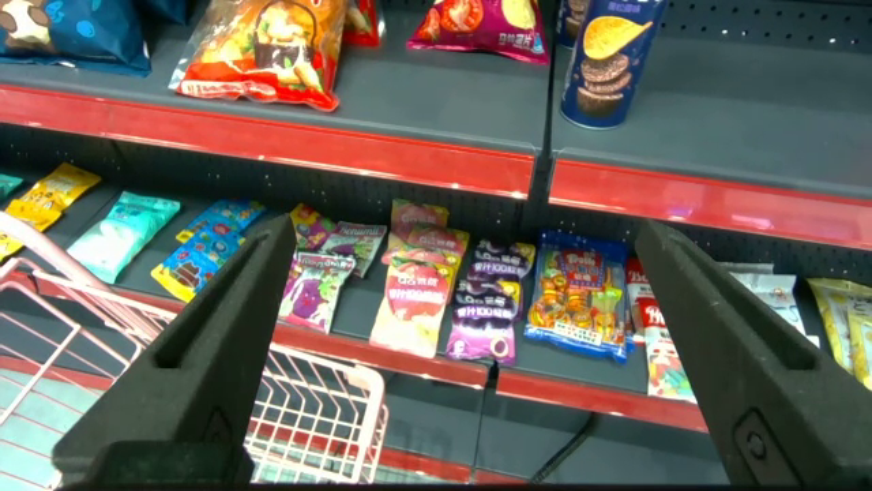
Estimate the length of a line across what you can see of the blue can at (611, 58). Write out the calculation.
Actual size ≈ 6.3 cm
Edge pixels: (574, 45), (642, 69)
Apparent size = sqrt((642 - 574)^2 + (69 - 45)^2) = 72 px
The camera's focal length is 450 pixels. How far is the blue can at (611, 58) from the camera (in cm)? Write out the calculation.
Distance = focal length * actual size / apparent size = 450 * 6.3 / 72 = 39.4 cm
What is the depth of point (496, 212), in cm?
85.4
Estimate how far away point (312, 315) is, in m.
0.738
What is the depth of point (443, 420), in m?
1.065
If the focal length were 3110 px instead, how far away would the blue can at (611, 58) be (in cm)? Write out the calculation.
Distance = focal length * actual size / apparent size = 3110 * 6.3 / 72 = 272.1 cm
